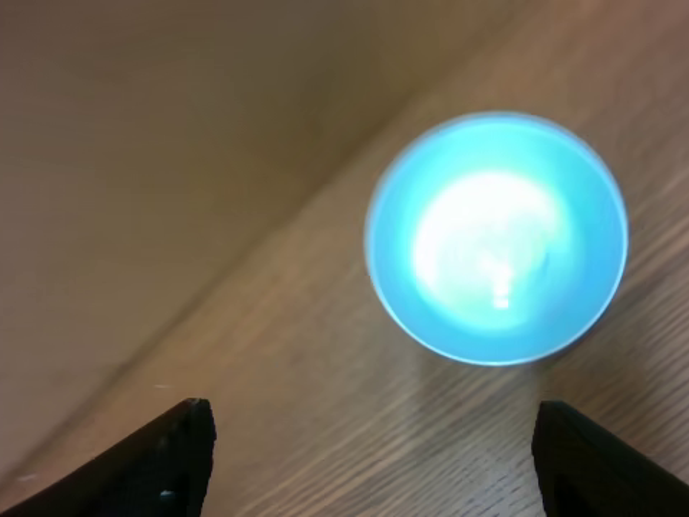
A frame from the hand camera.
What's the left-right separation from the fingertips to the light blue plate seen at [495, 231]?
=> Right: 0.071 meters
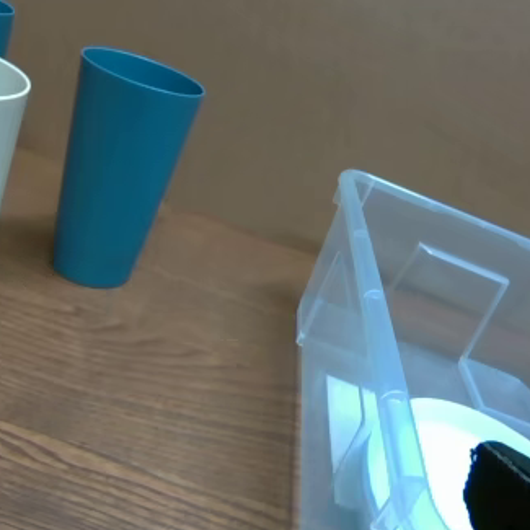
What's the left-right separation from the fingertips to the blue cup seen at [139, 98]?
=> Left: 0.047 meters
